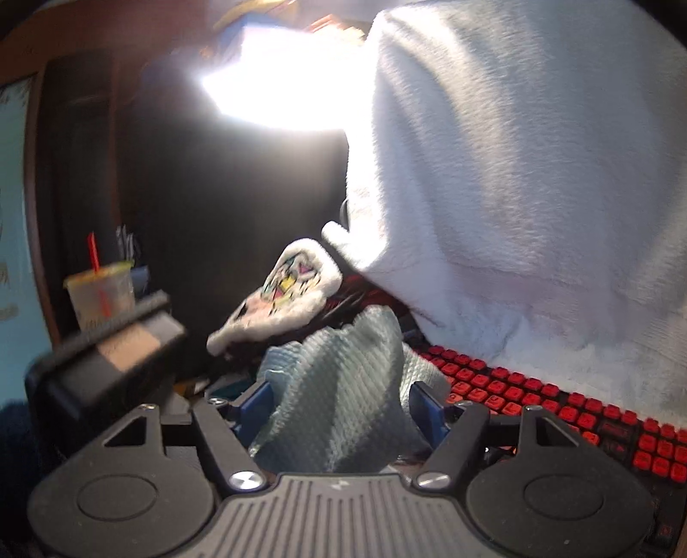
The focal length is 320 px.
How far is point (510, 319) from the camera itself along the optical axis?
0.309 m

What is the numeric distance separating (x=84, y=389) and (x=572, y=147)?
33.9cm

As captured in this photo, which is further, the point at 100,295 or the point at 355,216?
the point at 355,216

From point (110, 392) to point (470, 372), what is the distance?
0.930 ft

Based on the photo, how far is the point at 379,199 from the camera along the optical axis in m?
0.319

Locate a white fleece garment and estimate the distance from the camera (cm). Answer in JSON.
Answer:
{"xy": [515, 172], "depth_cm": 22.7}

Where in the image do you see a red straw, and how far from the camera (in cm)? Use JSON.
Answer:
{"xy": [93, 253], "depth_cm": 26.2}

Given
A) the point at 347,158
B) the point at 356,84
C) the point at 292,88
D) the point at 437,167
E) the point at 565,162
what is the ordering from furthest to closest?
the point at 347,158, the point at 292,88, the point at 356,84, the point at 437,167, the point at 565,162

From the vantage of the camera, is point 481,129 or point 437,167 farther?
point 437,167

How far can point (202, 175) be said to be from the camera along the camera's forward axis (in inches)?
14.33

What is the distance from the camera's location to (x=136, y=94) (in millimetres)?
279

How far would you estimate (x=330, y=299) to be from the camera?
35.8cm

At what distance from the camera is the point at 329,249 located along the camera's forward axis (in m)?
0.393

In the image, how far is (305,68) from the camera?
385 millimetres

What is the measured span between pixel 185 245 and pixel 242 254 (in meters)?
0.081

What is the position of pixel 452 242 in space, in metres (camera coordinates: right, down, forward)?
(0.118, -0.074, 0.317)

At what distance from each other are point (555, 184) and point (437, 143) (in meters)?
0.125

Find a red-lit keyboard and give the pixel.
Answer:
[558,412]

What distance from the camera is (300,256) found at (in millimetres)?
373

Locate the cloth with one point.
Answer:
(335,386)

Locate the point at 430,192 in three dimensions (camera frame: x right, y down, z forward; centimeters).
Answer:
(9.4, -12.6, 31.0)
